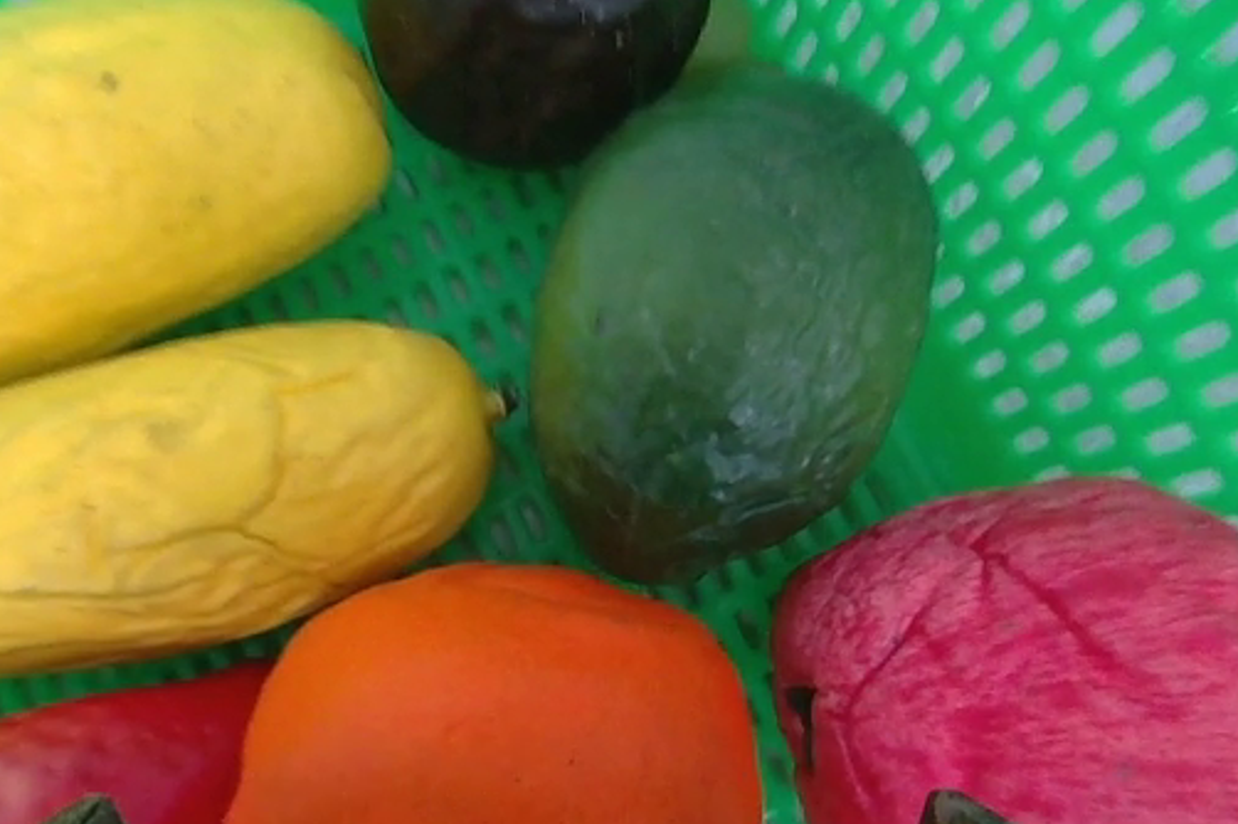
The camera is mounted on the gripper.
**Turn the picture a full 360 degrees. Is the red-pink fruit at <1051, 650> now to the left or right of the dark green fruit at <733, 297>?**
right

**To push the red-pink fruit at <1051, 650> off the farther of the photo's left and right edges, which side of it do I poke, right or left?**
right

